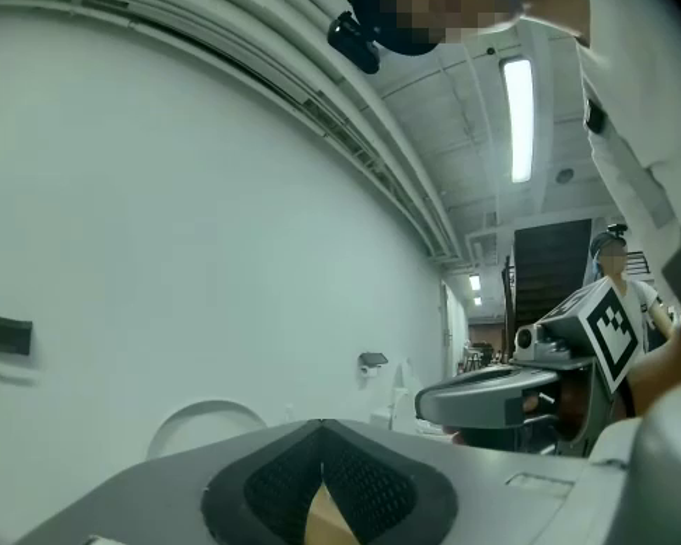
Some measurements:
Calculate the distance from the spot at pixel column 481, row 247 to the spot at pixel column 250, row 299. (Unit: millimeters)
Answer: I'd say 3339 mm.
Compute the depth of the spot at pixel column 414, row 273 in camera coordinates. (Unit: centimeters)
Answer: Around 256.2 cm.
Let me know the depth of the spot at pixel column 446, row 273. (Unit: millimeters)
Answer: Somewhere near 4040 mm.
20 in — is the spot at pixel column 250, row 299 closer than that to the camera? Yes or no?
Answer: no
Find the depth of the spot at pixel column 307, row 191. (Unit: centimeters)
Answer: 125.3 cm.
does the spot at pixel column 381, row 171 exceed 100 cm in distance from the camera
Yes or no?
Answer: yes
